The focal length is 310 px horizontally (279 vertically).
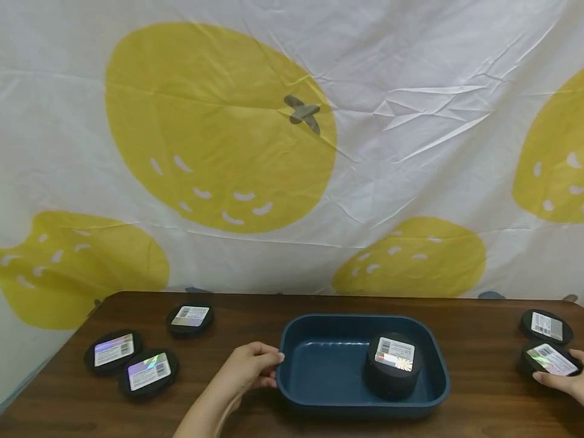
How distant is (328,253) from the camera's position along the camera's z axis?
0.561 m

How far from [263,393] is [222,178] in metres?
0.356

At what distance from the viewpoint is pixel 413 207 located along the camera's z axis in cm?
49.6

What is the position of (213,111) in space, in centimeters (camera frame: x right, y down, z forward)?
(-9.8, -15.0, 40.9)

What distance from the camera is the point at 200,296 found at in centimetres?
69.5

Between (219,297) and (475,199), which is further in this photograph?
(219,297)

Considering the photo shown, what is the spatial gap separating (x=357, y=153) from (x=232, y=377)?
0.363 m

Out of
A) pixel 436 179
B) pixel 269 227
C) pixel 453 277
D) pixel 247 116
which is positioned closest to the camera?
pixel 247 116

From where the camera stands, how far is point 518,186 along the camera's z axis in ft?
1.562

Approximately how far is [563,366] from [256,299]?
55.0 centimetres

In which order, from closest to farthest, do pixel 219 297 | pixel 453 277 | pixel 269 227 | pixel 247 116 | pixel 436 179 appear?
pixel 247 116 → pixel 436 179 → pixel 269 227 → pixel 453 277 → pixel 219 297

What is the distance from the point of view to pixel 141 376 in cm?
49.5

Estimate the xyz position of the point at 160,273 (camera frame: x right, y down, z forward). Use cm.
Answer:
(-25.4, 11.8, 64.2)

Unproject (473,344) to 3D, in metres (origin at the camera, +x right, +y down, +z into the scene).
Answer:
(0.326, 0.250, 0.530)

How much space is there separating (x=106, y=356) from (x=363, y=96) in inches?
22.94

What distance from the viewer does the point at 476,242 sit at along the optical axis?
1.764 feet

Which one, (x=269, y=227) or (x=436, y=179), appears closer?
(x=436, y=179)

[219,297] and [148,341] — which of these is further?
[219,297]

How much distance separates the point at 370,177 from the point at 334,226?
0.109 metres

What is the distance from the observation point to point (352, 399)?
421mm

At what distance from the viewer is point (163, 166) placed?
1.591 ft

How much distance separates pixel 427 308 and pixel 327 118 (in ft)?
1.541

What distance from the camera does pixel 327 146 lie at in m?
0.438
